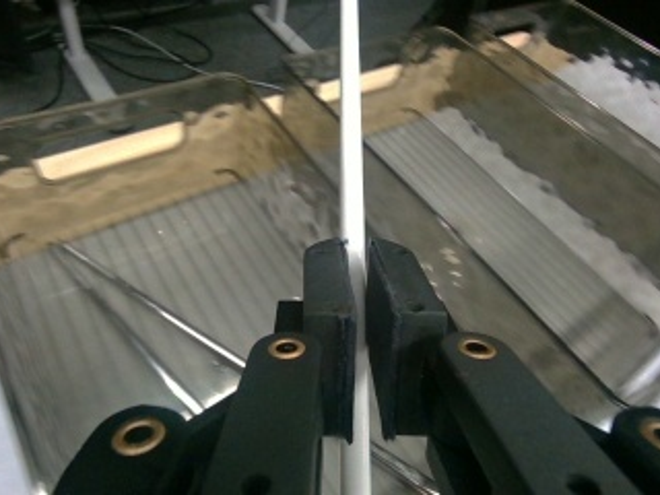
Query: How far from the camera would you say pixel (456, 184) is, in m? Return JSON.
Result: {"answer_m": 0.356}
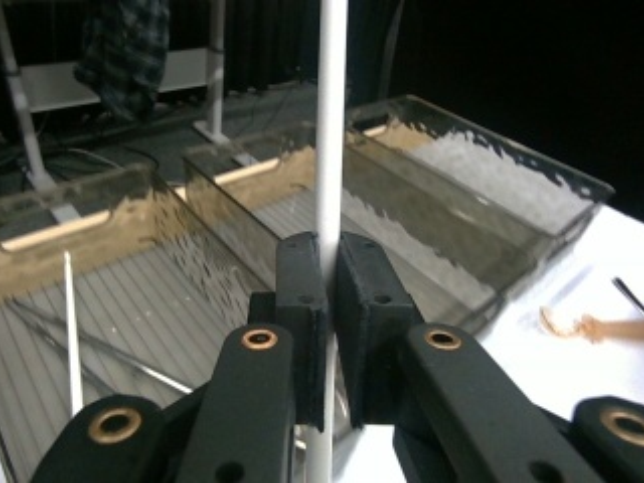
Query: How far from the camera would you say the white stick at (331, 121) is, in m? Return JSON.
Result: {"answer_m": 0.120}
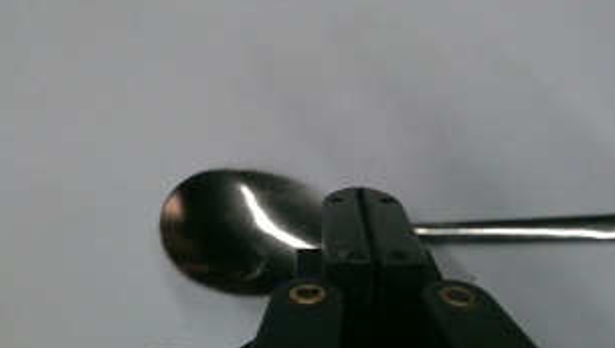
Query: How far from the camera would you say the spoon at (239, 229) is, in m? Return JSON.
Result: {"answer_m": 0.098}
